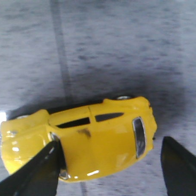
the yellow beetle at pixel (80, 138) distance from fingertips:
0.8 in.
